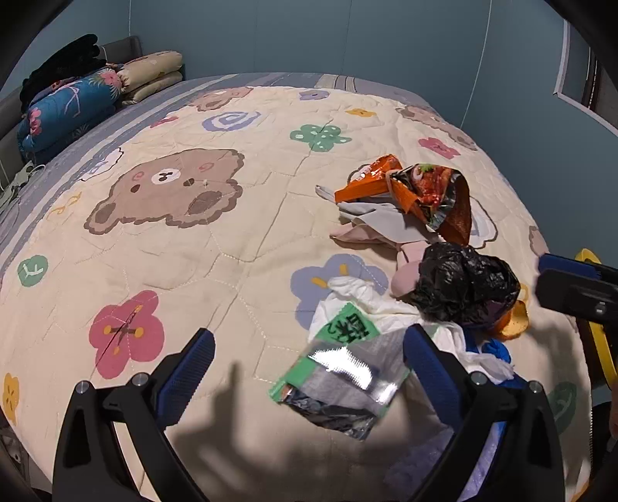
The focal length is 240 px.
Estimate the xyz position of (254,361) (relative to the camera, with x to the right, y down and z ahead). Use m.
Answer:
(-0.035, 0.064, 0.141)

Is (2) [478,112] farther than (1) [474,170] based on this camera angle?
Yes

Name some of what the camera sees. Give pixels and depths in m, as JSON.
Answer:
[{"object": "cartoon-bear quilted bed", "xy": [162, 239], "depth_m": 0.203}, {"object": "green-and-silver foil wrapper", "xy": [340, 371], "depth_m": 0.104}]

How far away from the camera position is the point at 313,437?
11.1 cm

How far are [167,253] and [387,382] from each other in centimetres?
20.5

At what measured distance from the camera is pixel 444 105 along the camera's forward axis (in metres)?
1.13

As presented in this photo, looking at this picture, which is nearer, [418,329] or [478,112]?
[418,329]

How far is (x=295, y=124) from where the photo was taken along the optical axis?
37.1 centimetres

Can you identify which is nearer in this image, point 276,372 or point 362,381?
point 362,381

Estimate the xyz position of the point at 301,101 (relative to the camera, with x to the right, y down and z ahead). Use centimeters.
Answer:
(-1.7, -37.3, 45.9)

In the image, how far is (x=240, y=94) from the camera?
497 mm

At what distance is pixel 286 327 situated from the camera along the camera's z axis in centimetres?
16.0

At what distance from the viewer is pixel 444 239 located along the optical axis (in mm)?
183

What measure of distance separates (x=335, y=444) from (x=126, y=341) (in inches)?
6.36

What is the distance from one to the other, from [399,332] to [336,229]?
131 mm

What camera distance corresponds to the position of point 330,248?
211 mm

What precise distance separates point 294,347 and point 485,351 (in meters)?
0.14

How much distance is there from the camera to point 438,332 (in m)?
0.13
